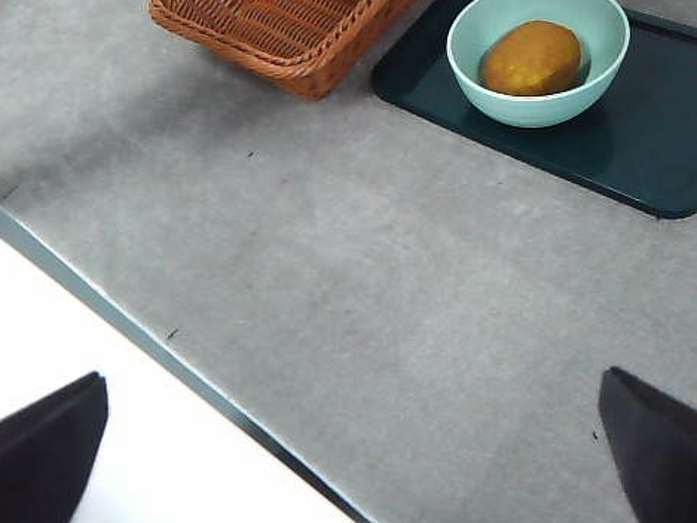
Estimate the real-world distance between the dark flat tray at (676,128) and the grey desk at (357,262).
23.6 centimetres

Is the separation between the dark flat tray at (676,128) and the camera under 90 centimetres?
yes

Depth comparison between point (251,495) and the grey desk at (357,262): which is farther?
the grey desk at (357,262)

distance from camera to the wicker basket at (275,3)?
60.2 centimetres

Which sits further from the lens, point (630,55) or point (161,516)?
point (630,55)

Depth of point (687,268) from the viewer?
40.5 centimetres

